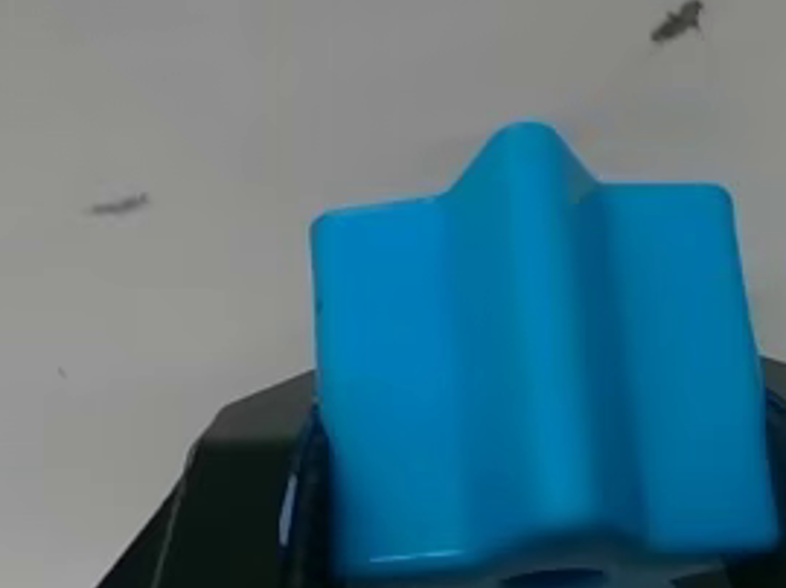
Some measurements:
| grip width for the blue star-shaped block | 3.1 centimetres |
